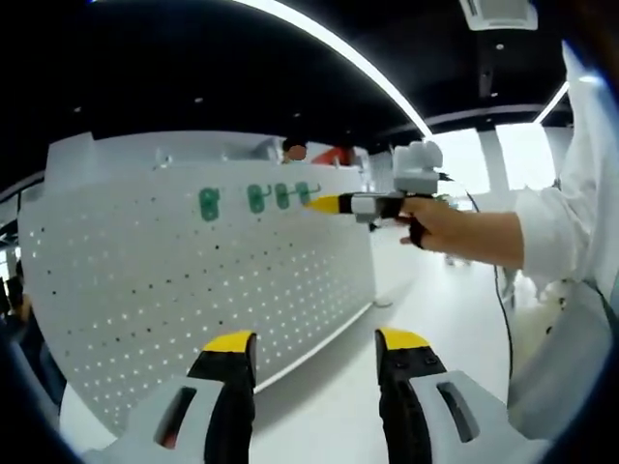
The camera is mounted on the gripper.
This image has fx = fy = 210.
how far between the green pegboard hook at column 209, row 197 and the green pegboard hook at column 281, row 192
12.7 centimetres

